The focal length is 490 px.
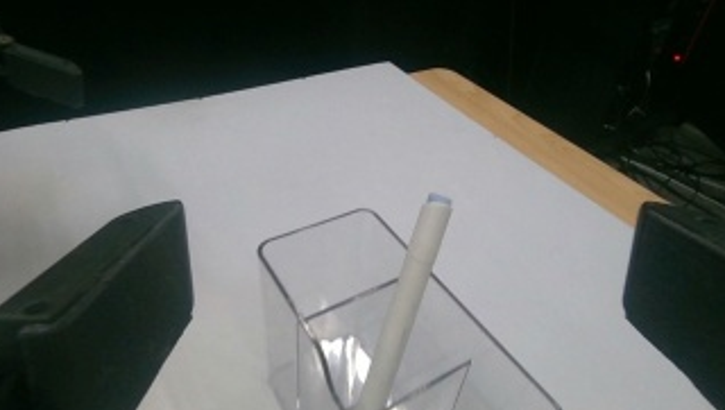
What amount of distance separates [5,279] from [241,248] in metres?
0.152

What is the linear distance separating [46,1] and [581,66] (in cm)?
146.9

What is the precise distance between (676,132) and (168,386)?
2.249 m

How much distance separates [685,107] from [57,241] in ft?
6.958

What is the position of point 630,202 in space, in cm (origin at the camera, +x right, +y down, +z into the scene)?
(25.9, -0.2, 47.8)

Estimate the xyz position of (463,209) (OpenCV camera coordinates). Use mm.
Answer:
(86, 4, 422)

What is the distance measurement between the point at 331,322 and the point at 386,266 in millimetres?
43

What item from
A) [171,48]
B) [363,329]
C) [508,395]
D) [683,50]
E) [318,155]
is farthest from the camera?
[683,50]

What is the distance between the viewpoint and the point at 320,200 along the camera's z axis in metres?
0.413

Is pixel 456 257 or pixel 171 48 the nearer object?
pixel 456 257

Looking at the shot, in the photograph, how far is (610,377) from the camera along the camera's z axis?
0.305 meters

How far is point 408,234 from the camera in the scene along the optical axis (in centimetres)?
39.1

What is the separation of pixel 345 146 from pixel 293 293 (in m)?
0.259

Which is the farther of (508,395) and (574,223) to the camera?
(574,223)

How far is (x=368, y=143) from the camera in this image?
0.490 m

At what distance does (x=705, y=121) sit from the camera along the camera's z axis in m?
1.790

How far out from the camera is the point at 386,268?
24.4 centimetres

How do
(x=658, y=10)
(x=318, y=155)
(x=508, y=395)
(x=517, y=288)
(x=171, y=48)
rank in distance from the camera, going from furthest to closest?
(x=658, y=10) > (x=171, y=48) > (x=318, y=155) > (x=517, y=288) > (x=508, y=395)

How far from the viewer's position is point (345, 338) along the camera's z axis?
0.780 feet

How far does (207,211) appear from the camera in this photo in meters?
0.389

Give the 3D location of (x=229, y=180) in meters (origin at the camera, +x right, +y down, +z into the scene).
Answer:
(-0.114, -0.022, 0.423)

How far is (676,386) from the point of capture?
304 mm

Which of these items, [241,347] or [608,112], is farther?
[608,112]
